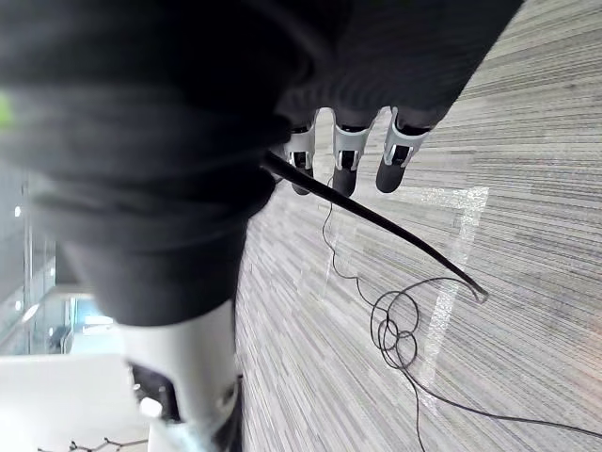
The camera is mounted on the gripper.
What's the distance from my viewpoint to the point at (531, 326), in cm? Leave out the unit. 54.0
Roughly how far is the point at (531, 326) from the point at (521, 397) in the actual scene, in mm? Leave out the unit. 143
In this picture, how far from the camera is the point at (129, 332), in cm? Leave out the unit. 7.1
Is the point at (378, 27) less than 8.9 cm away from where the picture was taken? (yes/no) yes
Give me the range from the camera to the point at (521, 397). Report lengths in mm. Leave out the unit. 548
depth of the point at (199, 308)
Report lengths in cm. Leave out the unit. 7.1
